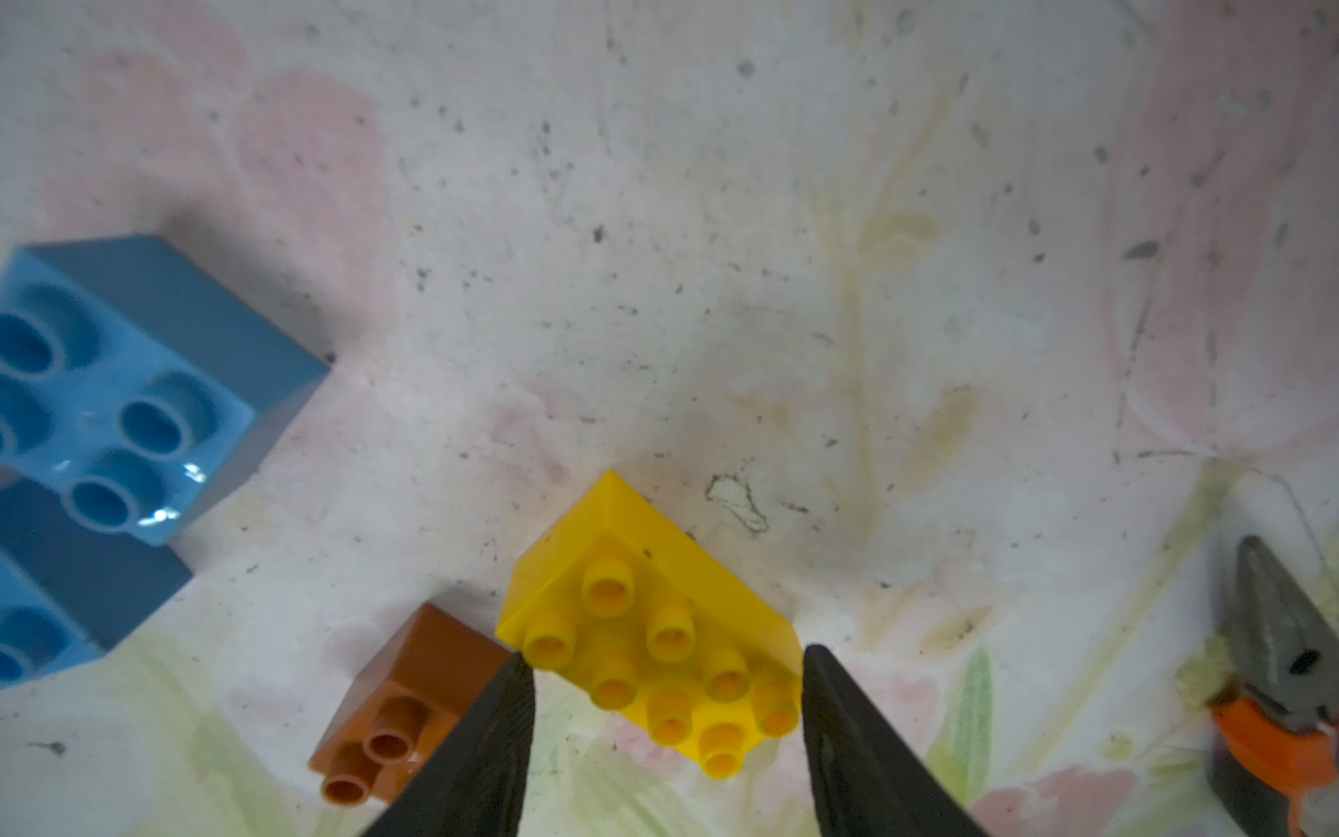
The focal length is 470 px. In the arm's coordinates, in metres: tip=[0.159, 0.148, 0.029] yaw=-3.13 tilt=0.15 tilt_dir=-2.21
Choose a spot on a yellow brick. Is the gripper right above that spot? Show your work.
Yellow brick: at (653, 616)
Where the gripper would land: (666, 679)
Gap right in the image ≈ -0.002 m
Gap up in the image ≈ 0.016 m
Image right, in the arm's axes = (cos(yaw), sin(yaw)) = (cos(-3.13), sin(-3.13)) = (-1.000, -0.012)
Image up, in the arm's axes = (-sin(yaw), cos(yaw)) = (0.012, -1.000)
Move = gap right × image right + gap up × image up = -0.002 × (-1.000, -0.012) + 0.016 × (0.012, -1.000) = (0.002, -0.016) m
Goal = tip + move = (0.159, 0.148) + (0.002, -0.016) = (0.161, 0.132) m
Distance to move = √(0.002² + (-0.016)²) = 0.016 m
Lined up (within 0.02 m)? 0.016 < 0.02, so yes
